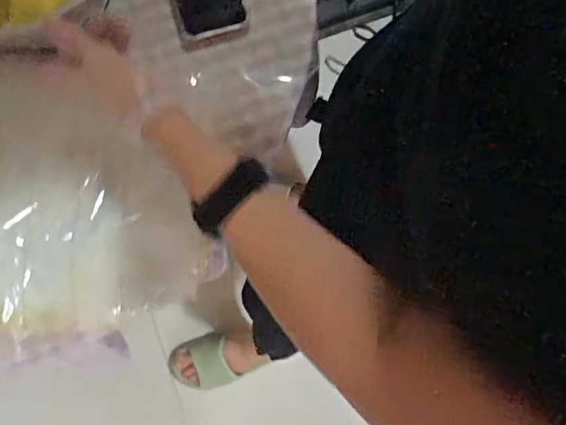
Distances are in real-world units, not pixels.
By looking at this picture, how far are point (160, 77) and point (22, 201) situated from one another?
0.641 ft

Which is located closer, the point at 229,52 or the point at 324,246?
the point at 324,246

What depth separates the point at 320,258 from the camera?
0.379 m

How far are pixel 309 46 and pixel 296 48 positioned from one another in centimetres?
1.4

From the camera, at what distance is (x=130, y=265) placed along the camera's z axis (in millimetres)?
529

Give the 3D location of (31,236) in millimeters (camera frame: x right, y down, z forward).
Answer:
(-255, 27, 496)

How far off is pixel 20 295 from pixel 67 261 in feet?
0.179

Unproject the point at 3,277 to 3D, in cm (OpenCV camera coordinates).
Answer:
(-27.5, 6.7, 48.1)

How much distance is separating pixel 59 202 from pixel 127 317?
0.135 meters

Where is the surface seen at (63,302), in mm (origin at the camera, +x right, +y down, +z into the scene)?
(-218, 90, 501)

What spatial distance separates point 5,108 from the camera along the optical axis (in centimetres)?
48.2

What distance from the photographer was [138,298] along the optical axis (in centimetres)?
52.6

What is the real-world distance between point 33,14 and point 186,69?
17.5 centimetres

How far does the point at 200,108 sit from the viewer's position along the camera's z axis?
1.780 feet

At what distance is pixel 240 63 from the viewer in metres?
0.565

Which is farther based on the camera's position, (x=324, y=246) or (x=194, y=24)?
(x=194, y=24)

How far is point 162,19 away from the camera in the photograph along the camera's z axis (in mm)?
540

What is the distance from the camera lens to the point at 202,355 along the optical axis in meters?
1.170

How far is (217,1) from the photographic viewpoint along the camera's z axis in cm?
55.5

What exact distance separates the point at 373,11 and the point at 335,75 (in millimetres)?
327
